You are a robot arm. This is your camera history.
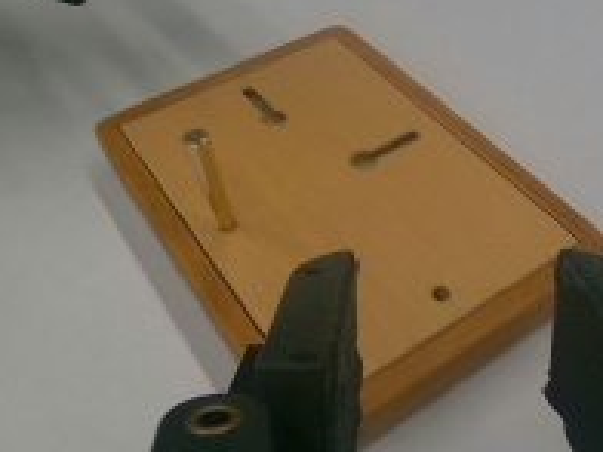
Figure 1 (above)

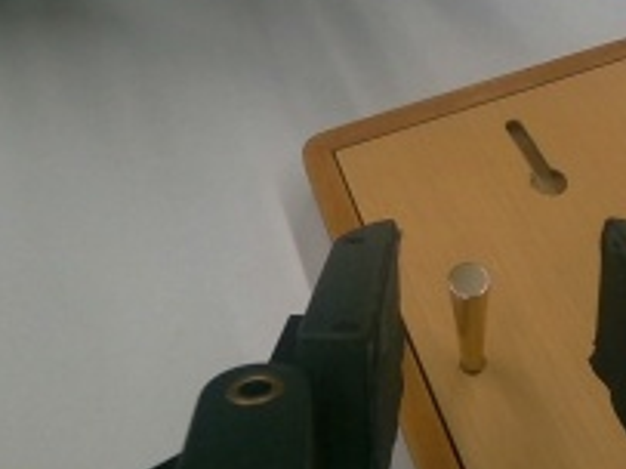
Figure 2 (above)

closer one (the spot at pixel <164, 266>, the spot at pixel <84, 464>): spot at pixel <84, 464>
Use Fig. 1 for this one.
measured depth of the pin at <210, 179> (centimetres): 23.1
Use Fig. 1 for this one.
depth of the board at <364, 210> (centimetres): 23.3
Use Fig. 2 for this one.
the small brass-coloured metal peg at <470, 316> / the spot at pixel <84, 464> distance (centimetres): 11.1
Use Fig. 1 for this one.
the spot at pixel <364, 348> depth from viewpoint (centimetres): 19.6
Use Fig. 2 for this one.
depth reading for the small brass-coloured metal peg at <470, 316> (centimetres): 13.6
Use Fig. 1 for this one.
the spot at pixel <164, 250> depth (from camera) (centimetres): 26.3
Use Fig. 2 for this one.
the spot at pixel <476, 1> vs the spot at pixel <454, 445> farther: spot at pixel <476, 1>
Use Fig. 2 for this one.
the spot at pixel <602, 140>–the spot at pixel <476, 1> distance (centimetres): 10.0
